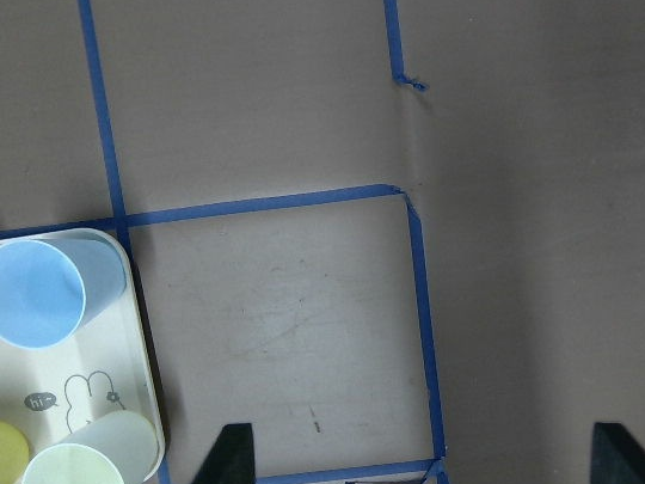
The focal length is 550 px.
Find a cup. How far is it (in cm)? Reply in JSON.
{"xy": [56, 281], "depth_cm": 44.8}
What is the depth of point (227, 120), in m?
0.44
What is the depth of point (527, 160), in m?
0.45
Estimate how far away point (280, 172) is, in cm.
44.8
